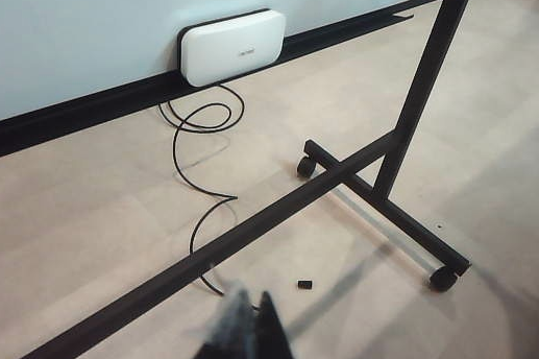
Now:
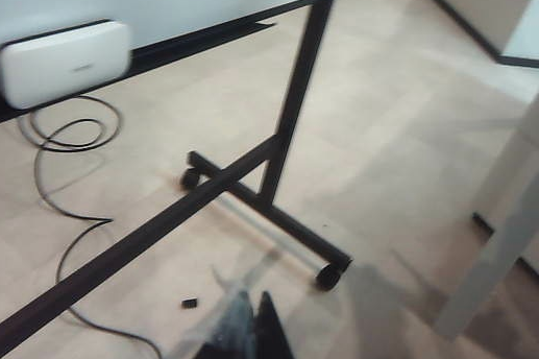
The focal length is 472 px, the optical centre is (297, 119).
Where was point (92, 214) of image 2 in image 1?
[219, 191]
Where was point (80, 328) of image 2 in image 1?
[207, 293]
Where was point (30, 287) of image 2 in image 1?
[166, 251]
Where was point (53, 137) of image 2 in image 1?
[188, 119]
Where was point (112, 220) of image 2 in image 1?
[236, 198]
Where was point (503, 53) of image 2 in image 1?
out of view
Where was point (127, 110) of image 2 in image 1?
[251, 98]
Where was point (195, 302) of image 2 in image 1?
[310, 283]
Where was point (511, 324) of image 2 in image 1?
out of view
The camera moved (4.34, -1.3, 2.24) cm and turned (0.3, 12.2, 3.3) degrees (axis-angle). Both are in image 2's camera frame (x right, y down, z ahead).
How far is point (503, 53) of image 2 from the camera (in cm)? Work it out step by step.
Same point in image 1: out of view, so can't triangulate
Depth ≈ 259.1 cm
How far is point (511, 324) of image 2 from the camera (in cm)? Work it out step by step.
Same point in image 1: out of view, so can't triangulate
Depth ≈ 120.6 cm
